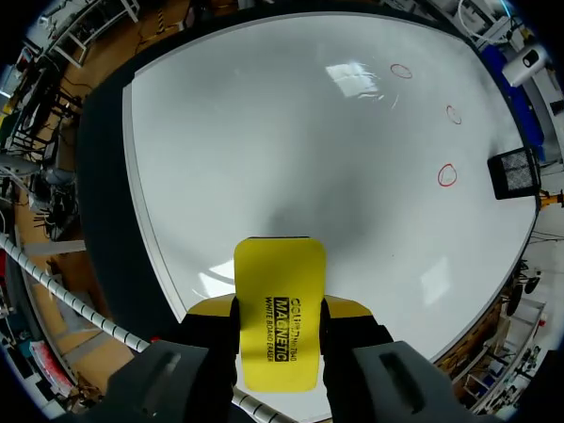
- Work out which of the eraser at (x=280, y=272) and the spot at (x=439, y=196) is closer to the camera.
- The eraser at (x=280, y=272)
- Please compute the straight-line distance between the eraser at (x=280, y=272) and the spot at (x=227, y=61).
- 24.3 cm
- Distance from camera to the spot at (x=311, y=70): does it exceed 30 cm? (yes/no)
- No
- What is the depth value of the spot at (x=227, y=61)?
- 18.7 cm
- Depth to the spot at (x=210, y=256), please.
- 17.5 cm
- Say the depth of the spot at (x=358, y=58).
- 19.2 cm
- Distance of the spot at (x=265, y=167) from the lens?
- 18.1 cm
